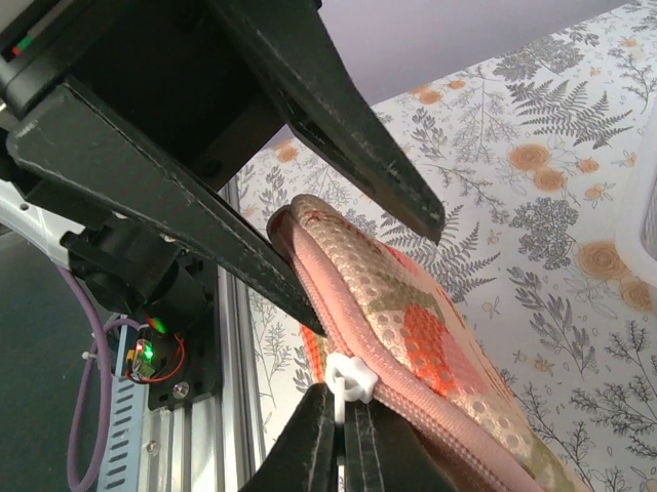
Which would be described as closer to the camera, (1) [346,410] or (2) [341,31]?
(1) [346,410]

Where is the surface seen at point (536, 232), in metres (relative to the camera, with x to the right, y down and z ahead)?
(0.192, -0.013, 0.400)

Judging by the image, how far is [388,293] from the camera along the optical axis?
0.285ft

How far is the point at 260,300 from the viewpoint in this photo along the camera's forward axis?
1.488ft

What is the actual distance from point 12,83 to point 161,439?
1.180 ft

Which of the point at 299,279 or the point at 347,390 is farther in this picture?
the point at 299,279

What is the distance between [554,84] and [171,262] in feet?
1.56

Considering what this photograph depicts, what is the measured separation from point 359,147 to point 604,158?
432 millimetres

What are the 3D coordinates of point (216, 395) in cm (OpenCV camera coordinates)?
(-10.1, 13.5, 39.8)

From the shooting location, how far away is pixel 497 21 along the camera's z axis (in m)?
0.62

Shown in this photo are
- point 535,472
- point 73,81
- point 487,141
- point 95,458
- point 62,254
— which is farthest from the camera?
point 487,141

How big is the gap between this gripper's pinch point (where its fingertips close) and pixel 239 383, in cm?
33.1

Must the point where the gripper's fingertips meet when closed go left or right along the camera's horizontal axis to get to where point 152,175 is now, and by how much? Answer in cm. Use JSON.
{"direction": "left", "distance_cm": 4.2}

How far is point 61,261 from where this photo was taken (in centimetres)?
35.8

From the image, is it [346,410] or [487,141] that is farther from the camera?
[487,141]

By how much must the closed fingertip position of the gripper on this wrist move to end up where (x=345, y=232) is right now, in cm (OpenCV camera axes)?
(-0.1, -3.8, 0.8)

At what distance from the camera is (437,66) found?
2.127ft

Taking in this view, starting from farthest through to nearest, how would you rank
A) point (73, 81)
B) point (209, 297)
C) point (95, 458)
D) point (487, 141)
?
1. point (487, 141)
2. point (209, 297)
3. point (95, 458)
4. point (73, 81)

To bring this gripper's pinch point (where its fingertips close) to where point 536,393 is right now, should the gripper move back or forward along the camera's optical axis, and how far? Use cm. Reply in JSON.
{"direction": "forward", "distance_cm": 22.0}

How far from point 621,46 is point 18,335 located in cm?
80.6

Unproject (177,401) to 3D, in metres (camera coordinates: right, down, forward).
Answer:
(-0.136, 0.139, 0.396)

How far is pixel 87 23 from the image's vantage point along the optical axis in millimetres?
97

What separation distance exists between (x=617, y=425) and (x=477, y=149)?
0.31m

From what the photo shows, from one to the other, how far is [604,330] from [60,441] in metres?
0.48

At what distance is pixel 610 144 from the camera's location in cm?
43.5

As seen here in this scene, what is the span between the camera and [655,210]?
289mm

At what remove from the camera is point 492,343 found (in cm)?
34.8
